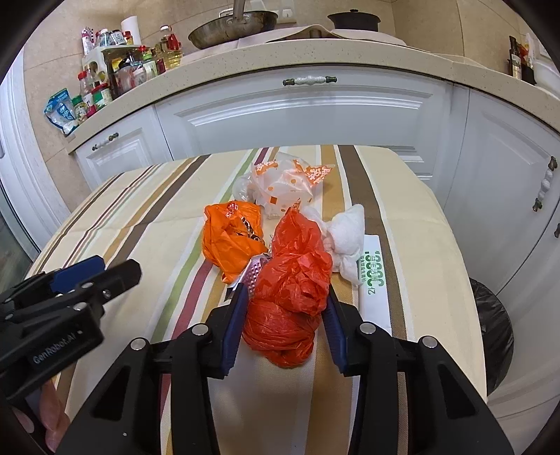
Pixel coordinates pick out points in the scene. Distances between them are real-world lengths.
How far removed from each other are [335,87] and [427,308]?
48.3 cm

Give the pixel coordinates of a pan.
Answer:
(231,29)

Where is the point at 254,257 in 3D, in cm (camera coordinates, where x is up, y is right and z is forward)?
(-1.6, -2.0, 15.2)

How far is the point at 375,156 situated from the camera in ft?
1.029

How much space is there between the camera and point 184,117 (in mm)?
443

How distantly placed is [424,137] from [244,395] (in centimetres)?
67.6

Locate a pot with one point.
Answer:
(353, 19)

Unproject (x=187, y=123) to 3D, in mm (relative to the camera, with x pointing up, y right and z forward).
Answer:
(286, -245, 457)

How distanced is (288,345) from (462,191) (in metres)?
0.651

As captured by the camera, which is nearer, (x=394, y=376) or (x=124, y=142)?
(x=394, y=376)

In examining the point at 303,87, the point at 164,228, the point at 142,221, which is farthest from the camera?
the point at 303,87

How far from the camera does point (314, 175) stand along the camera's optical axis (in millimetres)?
230

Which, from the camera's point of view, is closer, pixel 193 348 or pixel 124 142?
pixel 193 348

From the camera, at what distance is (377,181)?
256 millimetres

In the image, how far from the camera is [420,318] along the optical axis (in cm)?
12.2

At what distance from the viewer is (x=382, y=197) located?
229 millimetres

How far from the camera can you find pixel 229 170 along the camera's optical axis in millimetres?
334

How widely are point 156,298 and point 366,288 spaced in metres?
0.178

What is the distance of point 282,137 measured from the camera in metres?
0.493
